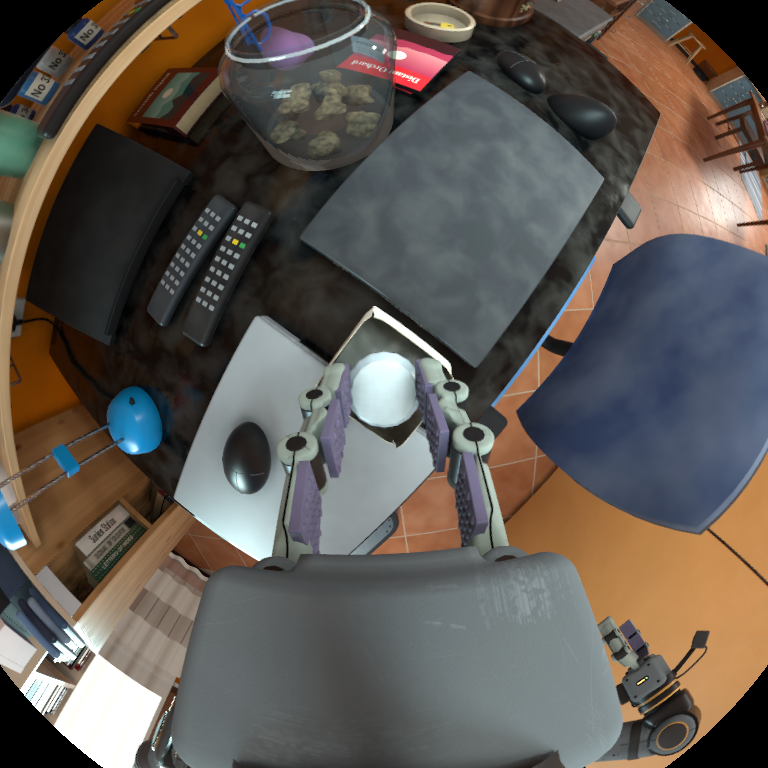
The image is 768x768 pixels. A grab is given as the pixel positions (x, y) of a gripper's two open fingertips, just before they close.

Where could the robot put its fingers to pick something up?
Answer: [[201, 275], [258, 263]]

